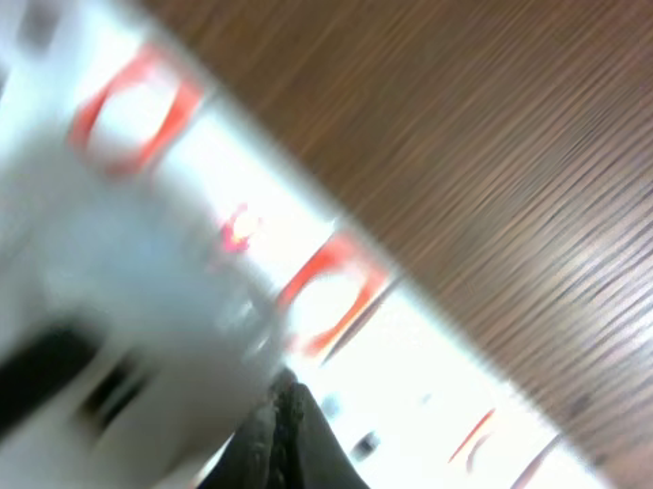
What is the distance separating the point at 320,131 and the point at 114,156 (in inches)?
1.95

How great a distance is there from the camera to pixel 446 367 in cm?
10.0

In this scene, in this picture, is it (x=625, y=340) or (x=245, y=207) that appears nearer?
(x=245, y=207)

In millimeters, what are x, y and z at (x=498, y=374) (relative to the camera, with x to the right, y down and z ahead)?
(47, 36, 126)

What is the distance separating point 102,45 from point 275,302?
0.063 meters

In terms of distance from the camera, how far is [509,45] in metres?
0.108

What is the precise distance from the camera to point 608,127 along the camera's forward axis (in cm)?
11.3

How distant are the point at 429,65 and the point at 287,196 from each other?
50 millimetres

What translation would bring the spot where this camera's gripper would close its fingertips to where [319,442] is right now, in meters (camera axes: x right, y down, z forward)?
(0.008, -0.004, -0.027)

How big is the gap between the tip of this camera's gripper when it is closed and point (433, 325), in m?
0.037

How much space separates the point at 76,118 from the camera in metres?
0.086

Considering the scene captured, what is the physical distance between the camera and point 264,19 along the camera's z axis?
0.348 feet

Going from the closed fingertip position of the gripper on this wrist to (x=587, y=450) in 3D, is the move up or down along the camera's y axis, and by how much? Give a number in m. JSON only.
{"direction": "down", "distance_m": 0.024}

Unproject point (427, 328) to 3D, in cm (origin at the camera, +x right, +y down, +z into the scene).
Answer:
(2.2, 1.9, 10.0)

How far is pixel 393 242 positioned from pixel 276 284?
0.126 feet

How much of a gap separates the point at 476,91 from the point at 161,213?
0.080 m

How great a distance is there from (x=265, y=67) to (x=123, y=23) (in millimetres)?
35

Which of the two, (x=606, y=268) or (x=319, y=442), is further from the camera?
(x=606, y=268)

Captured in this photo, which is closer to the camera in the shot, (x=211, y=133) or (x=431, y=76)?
(x=211, y=133)

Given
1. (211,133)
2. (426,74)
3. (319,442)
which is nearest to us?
(319,442)

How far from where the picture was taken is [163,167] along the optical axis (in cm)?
8.8

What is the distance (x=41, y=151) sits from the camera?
0.086 metres

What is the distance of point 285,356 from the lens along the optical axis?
0.313 feet

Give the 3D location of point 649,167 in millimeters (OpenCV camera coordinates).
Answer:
(79, -19, 115)

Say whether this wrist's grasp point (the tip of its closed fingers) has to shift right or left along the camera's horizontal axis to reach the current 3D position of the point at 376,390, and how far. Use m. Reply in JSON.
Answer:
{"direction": "right", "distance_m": 0.019}

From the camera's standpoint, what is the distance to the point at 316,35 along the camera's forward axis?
107 millimetres

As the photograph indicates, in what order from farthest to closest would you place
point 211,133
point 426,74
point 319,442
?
point 426,74
point 211,133
point 319,442
